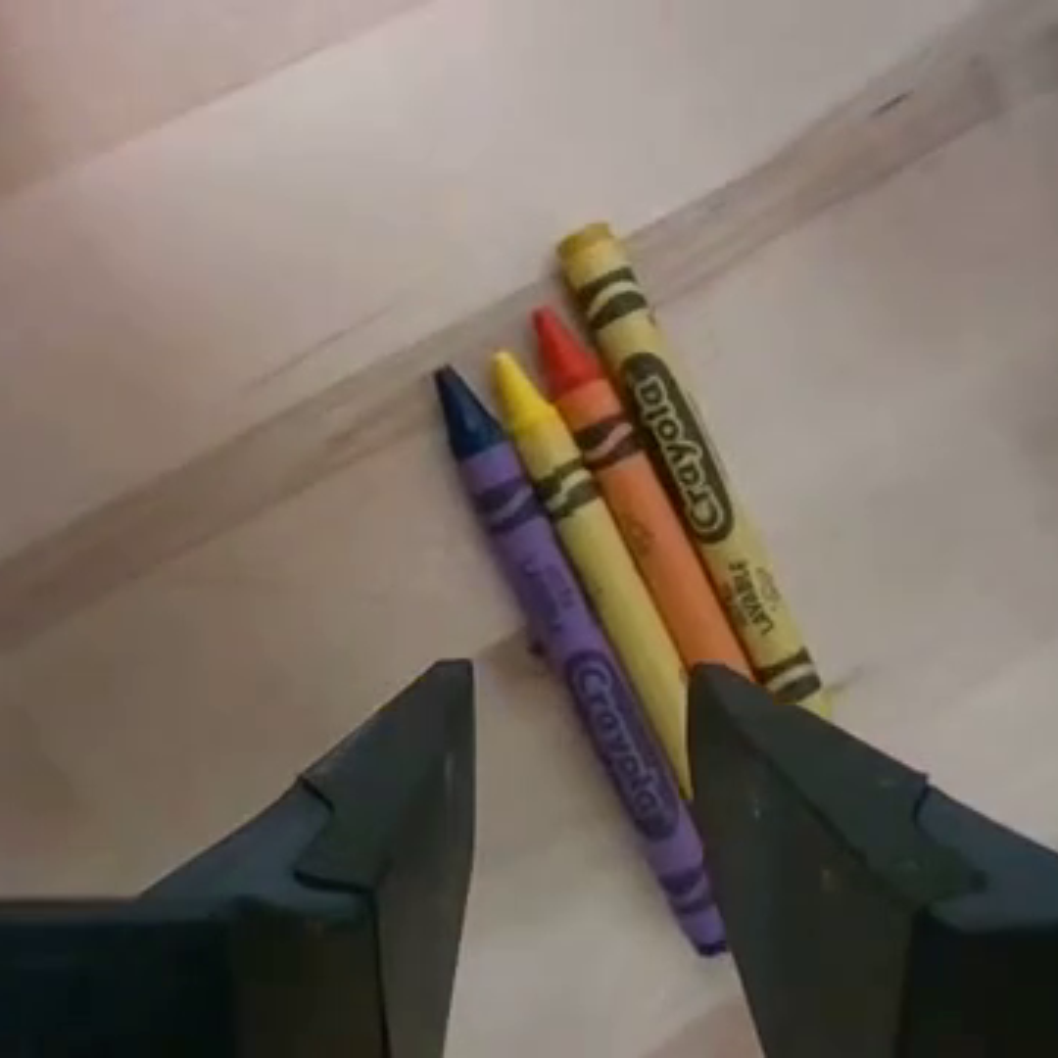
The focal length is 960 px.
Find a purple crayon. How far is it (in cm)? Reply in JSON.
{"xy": [533, 559], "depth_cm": 13.6}
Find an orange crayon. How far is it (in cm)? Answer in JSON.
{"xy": [586, 398], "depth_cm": 13.5}
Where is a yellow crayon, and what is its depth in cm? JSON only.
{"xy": [592, 254], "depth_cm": 13.6}
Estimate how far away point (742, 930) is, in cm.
8.8
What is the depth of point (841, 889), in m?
0.069
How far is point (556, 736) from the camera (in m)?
0.140
